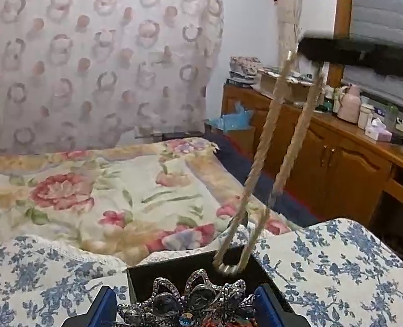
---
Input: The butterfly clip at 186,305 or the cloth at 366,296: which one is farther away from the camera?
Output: the cloth
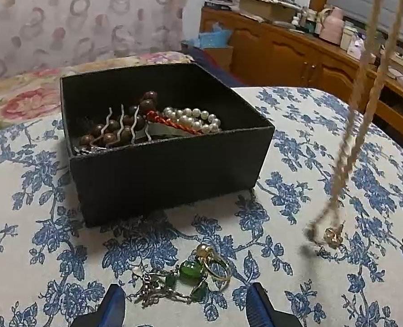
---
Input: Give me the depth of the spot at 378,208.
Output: 22.3 centimetres
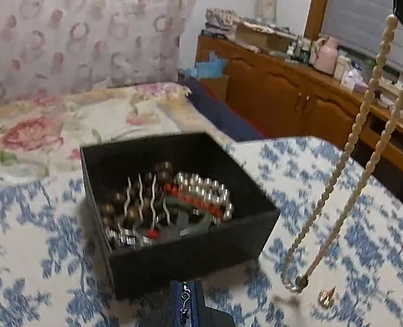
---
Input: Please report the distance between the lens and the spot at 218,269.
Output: 20.9 centimetres
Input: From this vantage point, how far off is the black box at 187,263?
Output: 18.1 centimetres
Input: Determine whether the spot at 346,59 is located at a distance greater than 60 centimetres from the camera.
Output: yes
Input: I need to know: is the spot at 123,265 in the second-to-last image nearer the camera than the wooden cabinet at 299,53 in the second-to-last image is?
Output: yes
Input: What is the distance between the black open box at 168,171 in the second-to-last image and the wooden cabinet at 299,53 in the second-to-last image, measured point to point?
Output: 154.9 centimetres
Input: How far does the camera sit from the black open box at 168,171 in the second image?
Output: 16.0 centimetres
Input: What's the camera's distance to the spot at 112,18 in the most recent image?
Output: 174.6 centimetres
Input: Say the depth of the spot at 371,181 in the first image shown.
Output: 122.9 centimetres
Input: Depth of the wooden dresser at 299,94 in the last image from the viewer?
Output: 150.3 centimetres
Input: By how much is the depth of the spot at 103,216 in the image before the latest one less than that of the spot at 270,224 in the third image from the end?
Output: 72.9 centimetres
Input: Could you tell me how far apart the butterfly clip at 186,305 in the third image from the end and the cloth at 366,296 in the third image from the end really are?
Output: 32.2 centimetres
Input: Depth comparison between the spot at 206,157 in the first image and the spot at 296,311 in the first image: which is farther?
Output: the spot at 206,157 in the first image
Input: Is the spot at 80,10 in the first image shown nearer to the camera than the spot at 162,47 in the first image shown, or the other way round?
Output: the spot at 80,10 in the first image shown
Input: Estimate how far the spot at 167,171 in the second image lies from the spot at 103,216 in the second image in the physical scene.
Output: 4.8 centimetres
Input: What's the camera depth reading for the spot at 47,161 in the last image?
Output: 75.4 centimetres
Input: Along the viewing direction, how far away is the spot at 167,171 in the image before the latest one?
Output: 16.0 centimetres
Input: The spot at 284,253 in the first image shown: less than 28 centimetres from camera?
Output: no
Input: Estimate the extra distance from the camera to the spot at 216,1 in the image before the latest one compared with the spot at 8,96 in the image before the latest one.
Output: 100.7 centimetres
